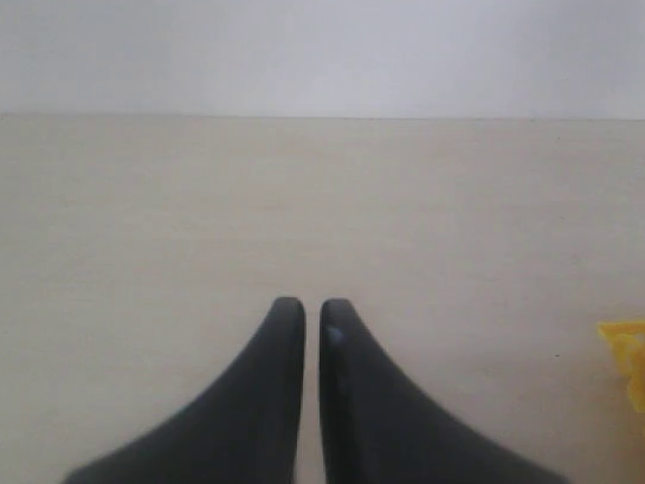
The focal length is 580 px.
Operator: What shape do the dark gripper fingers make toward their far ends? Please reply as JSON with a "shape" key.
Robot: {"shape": "tapered"}
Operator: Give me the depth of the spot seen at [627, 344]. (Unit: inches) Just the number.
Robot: 13.1
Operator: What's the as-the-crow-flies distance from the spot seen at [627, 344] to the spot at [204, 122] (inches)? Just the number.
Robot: 20.0
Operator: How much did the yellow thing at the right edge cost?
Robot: I can't tell its price from the photo.
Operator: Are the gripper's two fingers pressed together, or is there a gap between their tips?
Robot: A small gap between them
